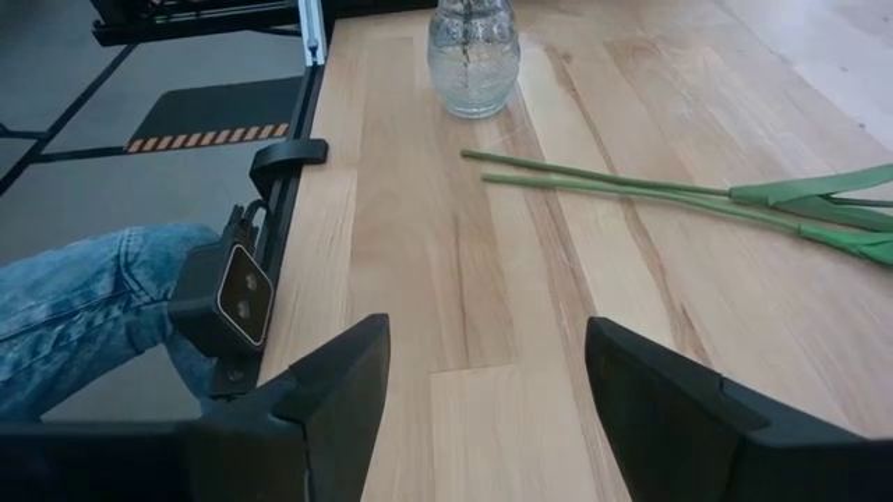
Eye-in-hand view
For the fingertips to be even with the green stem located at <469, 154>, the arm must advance 252 millimetres.
